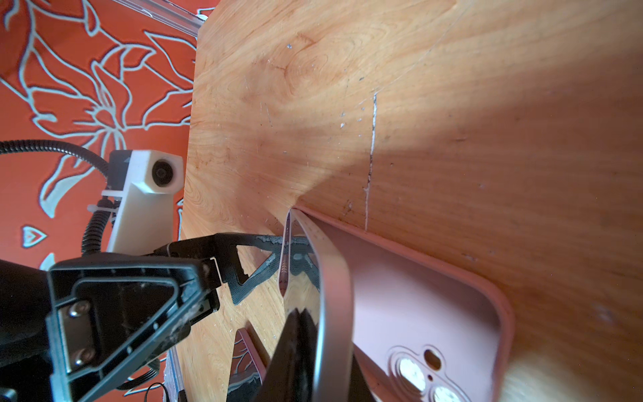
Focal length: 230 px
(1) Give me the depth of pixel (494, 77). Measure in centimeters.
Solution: It's roughly 9.4 cm from the lens.
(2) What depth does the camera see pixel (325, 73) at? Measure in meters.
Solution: It's roughly 0.176 m from the lens.
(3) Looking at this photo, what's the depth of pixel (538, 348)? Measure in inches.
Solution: The depth is 3.2 in.
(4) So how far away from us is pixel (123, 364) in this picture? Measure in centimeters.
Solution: Depth: 10.5 cm.
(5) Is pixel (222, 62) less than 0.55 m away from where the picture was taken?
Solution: yes
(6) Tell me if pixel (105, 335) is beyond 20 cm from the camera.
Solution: no
